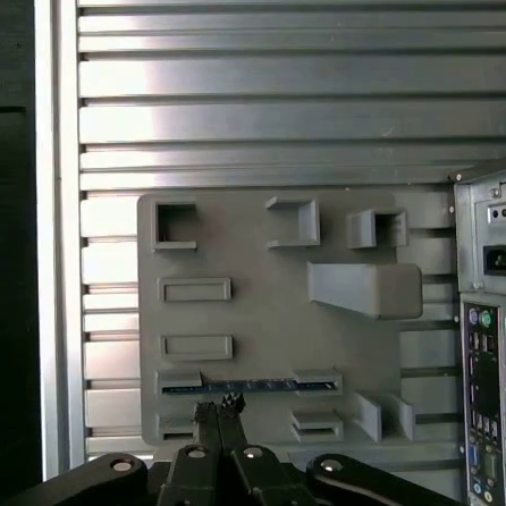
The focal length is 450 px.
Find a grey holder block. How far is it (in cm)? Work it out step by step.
Pixel: (385, 292)
Endpoints: (365, 264), (365, 314)
Apparent size = 314 - 264 = 50 px
True size ~ 2.8 cm
Depth = focal length * true size / apparent size = 450 * 2.8 / 50 = 25.2 cm
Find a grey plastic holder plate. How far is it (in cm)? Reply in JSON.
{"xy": [238, 320], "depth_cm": 37.3}
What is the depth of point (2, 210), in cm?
120.9
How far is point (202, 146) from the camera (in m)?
0.385
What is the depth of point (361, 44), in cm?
39.0
